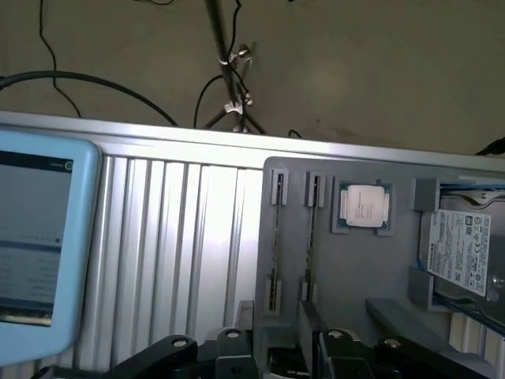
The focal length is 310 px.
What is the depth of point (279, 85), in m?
1.186
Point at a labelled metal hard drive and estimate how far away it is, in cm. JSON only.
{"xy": [461, 240], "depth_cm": 25.8}
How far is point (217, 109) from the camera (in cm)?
117.2
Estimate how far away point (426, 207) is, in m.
0.304
